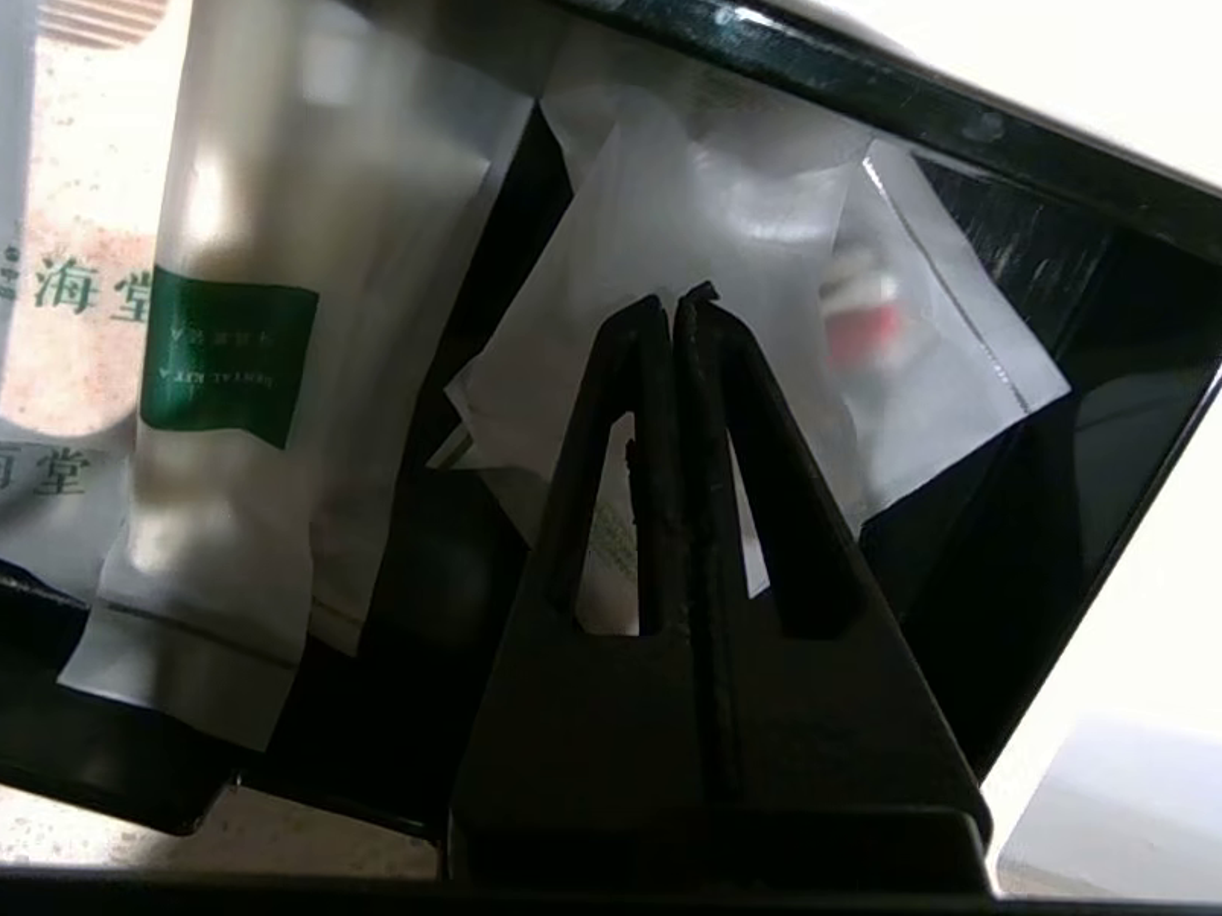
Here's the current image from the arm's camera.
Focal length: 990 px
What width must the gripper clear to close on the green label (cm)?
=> 2.5 centimetres
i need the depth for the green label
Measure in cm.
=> 16.1 centimetres
